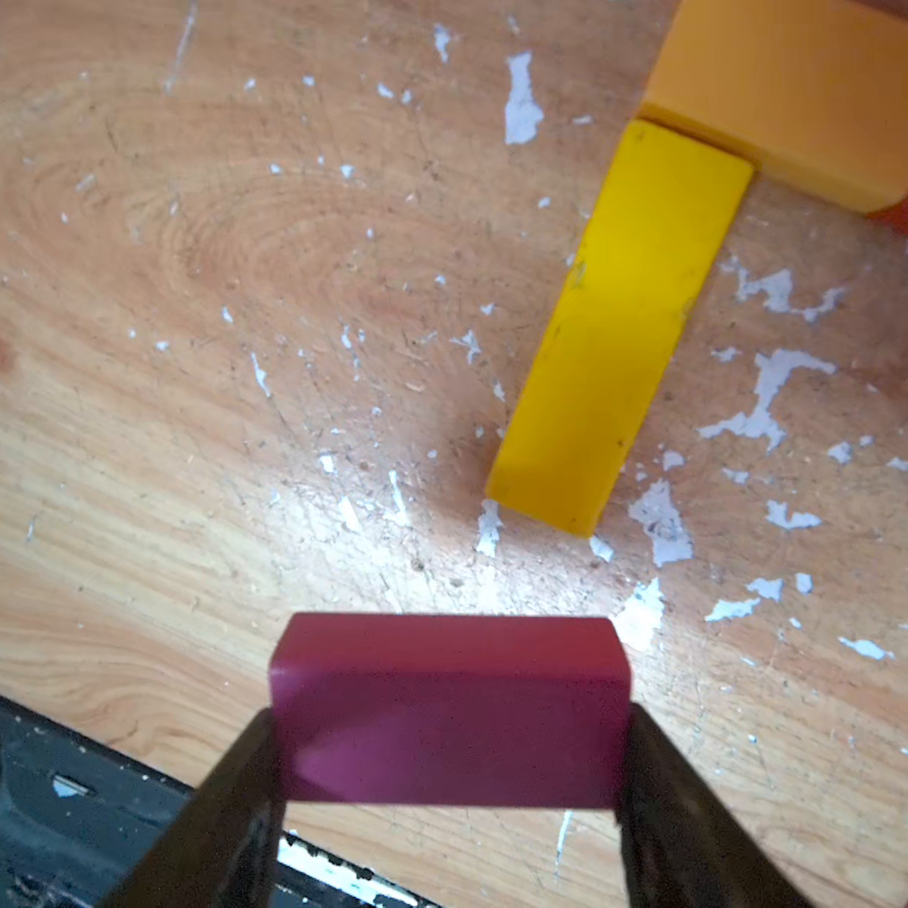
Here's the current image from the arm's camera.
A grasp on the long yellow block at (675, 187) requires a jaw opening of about 30 mm.
